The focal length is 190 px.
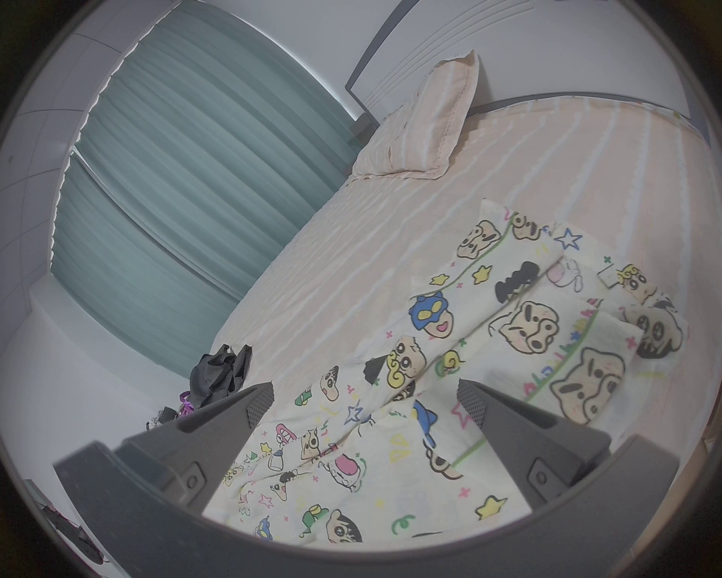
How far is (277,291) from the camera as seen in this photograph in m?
0.709

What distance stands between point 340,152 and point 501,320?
5.330 ft

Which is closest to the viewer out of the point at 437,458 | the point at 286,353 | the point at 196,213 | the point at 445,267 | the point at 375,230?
the point at 437,458

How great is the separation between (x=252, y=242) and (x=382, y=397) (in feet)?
5.241

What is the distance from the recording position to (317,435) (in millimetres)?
188

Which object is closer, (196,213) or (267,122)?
(267,122)

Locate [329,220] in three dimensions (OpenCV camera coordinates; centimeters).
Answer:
(-13.3, -28.6, 78.2)

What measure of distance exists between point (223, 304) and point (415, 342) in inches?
75.37

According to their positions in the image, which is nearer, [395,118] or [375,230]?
[375,230]

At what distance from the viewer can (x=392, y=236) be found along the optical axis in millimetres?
362

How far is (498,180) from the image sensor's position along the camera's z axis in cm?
24.9

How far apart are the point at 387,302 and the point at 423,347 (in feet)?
0.375

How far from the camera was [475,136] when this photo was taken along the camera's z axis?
14.95 inches

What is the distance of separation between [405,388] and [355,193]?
2.557ft

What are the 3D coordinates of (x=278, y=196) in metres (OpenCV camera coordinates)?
(-0.621, -0.697, 1.318)

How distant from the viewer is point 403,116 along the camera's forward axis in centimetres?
55.8

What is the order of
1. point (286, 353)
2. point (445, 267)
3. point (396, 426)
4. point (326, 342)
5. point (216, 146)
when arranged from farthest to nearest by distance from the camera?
point (216, 146)
point (286, 353)
point (326, 342)
point (445, 267)
point (396, 426)

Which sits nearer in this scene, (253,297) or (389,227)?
(389,227)

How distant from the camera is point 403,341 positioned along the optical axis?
0.572 feet

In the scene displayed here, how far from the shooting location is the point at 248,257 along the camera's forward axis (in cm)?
145.1

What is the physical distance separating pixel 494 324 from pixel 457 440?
0.100 meters

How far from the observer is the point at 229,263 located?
1.417m

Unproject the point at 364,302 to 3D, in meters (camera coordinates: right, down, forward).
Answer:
(0.006, 0.021, 0.305)
